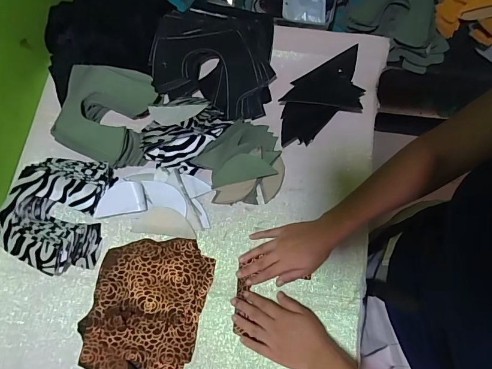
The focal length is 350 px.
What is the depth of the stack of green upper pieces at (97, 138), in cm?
59.4
